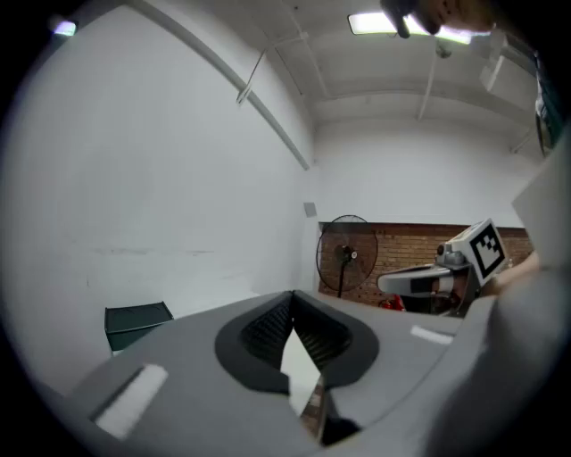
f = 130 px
lens-to-point at (302, 244) distance	6 feet
the point at (393, 222) camera range	4 feet
the point at (306, 196) depth	6 feet
the point at (310, 265) camera distance	6 feet
the point at (289, 162) compared to the point at (248, 111), nearer	the point at (248, 111)
the point at (208, 138) z-depth	2 feet
